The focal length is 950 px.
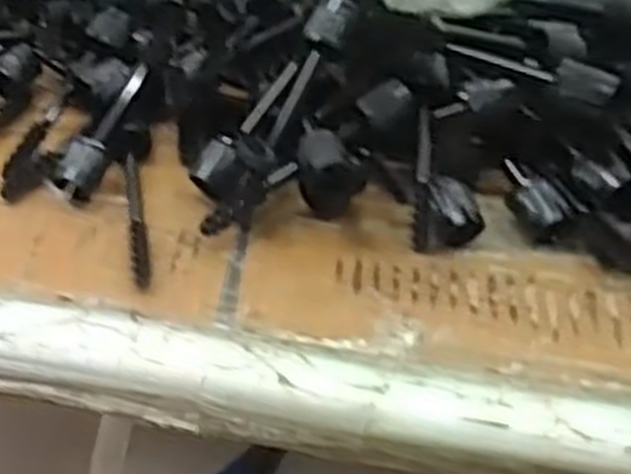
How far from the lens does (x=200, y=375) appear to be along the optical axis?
0.283m

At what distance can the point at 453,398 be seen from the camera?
282mm

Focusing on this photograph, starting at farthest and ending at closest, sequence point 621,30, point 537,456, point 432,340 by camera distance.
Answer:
point 621,30 → point 432,340 → point 537,456

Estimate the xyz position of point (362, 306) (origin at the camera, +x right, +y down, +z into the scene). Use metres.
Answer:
(0.015, 0.023, 0.325)

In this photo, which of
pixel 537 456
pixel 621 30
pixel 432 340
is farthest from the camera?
pixel 621 30

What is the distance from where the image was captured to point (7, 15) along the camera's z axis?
402 millimetres

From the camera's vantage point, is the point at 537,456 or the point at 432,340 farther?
the point at 432,340

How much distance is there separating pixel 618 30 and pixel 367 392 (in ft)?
0.651

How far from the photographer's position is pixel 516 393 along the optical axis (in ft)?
0.939

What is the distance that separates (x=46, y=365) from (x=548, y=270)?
0.572 ft

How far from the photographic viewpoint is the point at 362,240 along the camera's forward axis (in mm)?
349

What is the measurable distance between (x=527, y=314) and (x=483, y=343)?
2.2 cm

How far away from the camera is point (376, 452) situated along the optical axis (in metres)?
0.292

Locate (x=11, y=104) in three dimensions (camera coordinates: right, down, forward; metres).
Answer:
(-0.127, -0.056, 0.388)

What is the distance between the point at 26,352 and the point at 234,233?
93mm

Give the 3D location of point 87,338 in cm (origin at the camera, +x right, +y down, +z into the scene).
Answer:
(-7.0, 3.2, 28.8)

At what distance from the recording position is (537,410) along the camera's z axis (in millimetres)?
281

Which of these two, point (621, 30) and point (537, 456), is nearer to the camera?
point (537, 456)

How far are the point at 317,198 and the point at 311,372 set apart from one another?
0.087 m

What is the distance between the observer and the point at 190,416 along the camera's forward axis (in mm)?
286

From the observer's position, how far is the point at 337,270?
0.338 m

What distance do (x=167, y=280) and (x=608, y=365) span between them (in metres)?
0.144
